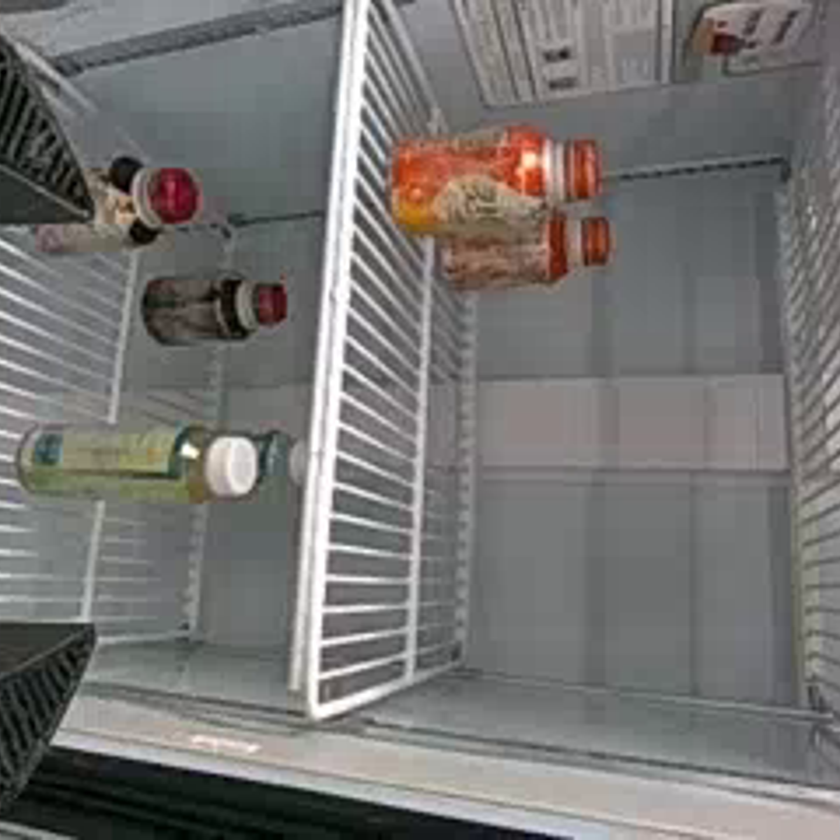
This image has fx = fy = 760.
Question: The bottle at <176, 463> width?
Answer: About 0.045 m, judging by the image.

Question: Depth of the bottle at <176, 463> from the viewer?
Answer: The camera is 0.517 m from the bottle at <176, 463>.

